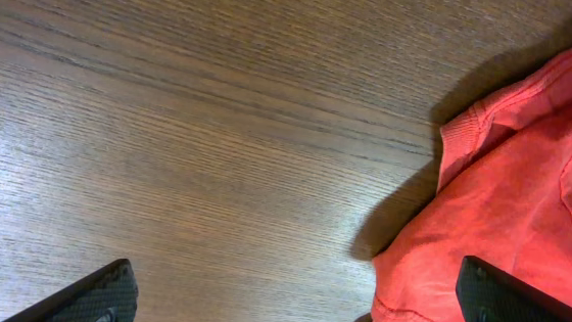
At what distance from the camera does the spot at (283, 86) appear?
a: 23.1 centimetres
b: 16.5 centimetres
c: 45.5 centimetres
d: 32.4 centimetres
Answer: b
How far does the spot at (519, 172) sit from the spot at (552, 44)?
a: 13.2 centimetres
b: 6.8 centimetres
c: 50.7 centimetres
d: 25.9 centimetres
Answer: b
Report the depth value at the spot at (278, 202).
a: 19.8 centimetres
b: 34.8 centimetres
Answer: a
